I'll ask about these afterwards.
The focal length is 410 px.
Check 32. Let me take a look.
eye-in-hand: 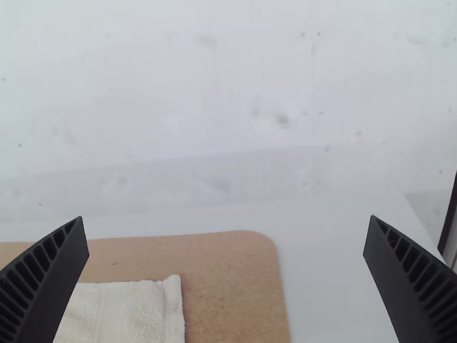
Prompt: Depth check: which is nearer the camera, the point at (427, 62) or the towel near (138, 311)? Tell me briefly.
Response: It looks like the towel near (138, 311) is nearer.

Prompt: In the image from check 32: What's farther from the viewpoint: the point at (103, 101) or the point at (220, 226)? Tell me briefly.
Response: The point at (103, 101) is the more distant one.

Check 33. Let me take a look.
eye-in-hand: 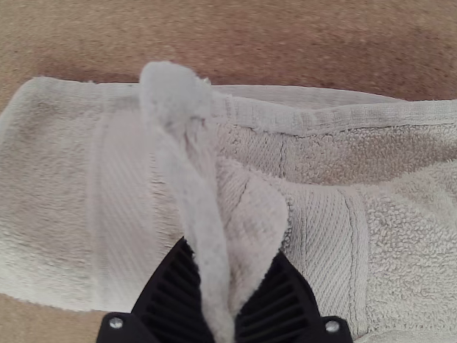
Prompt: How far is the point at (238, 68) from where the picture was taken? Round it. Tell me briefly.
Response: That's 7 in.

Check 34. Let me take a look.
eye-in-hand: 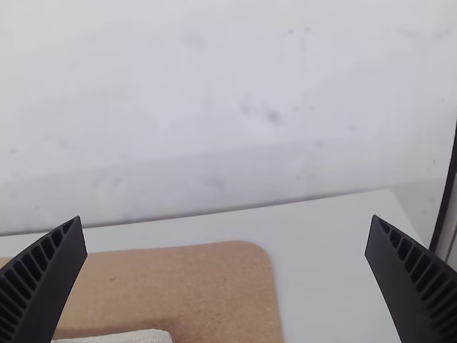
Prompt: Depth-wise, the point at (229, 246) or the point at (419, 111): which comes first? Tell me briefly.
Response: That's the point at (229, 246).

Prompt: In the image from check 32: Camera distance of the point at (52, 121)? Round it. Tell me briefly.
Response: Looks like 30 in.

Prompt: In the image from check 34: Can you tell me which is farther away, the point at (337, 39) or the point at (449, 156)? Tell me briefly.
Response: The point at (449, 156), I'd say.

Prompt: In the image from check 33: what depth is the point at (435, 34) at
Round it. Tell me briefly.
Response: The camera is 7 in from the point at (435, 34).

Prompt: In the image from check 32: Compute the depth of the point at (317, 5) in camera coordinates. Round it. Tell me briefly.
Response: 26 in or so.

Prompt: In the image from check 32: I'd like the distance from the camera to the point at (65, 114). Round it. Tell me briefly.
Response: 30 in or so.

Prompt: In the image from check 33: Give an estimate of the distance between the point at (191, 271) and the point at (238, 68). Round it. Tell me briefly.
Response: They're about 4 in apart.

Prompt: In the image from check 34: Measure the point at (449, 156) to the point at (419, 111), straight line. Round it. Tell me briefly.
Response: I get 7 in.

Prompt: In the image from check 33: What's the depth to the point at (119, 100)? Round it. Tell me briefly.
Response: That's 7 in.

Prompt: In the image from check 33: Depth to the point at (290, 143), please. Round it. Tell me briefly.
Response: Looks like 7 in.

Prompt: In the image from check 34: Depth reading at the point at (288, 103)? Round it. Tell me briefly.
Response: About 30 in.

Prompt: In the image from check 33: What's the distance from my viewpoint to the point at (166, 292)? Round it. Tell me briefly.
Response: Estimated at 4 in.

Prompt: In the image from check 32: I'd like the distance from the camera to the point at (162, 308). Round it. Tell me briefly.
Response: Estimated at 14 in.

